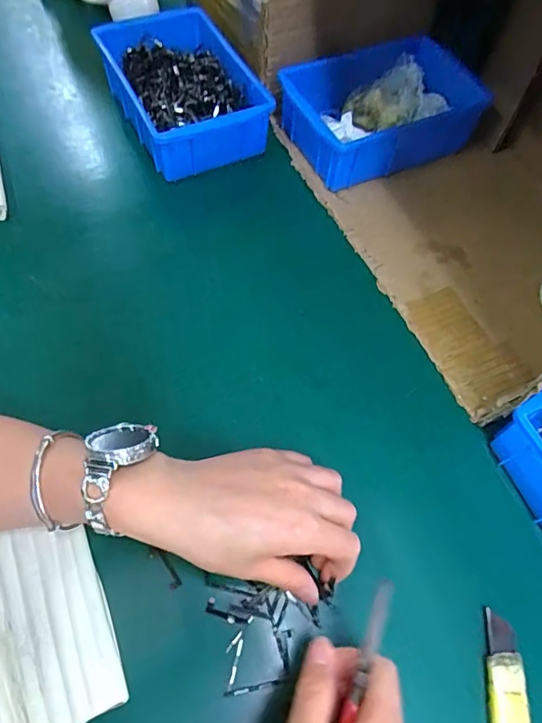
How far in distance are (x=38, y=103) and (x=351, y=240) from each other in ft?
1.326

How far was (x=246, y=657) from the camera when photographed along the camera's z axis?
1.056 ft

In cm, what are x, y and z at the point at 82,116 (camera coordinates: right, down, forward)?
(-22.2, -28.7, 57.1)

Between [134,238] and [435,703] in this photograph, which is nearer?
[435,703]

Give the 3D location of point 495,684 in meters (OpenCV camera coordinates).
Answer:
(0.146, 0.210, 0.317)

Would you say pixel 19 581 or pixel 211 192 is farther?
pixel 211 192

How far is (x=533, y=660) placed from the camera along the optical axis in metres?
0.330

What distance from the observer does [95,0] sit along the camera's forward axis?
63.4 centimetres

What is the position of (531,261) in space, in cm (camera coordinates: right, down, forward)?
(26.7, -10.3, 49.8)

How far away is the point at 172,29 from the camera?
1.840 feet

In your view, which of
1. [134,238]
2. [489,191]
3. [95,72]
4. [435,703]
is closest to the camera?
[435,703]

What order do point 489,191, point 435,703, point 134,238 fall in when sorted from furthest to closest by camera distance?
point 489,191 > point 134,238 > point 435,703

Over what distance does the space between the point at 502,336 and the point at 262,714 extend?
356 mm

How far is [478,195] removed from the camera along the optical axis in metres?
0.543

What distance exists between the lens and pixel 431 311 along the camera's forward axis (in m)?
0.457

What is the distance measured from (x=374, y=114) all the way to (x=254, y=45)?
15.1cm

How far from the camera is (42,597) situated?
1.056 feet

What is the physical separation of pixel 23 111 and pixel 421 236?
1.511 ft

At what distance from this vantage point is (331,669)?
0.875 ft

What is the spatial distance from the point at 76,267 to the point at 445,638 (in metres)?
0.435

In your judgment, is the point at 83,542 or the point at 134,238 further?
the point at 134,238

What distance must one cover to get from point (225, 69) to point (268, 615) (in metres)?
0.538

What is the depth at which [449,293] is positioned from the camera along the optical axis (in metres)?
0.467
